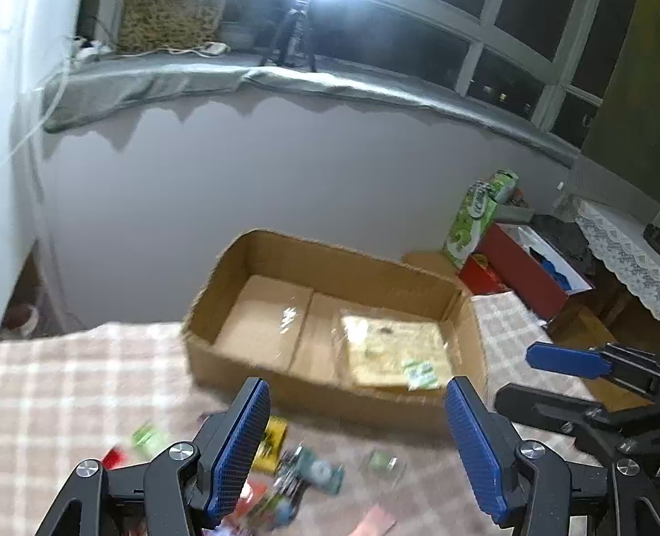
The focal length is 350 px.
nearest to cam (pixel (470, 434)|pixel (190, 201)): pixel (470, 434)
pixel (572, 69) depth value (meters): 1.474
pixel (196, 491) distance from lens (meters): 0.062
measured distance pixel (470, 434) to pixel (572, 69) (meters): 2.380
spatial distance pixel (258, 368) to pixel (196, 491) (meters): 0.182
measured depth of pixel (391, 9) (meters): 1.151
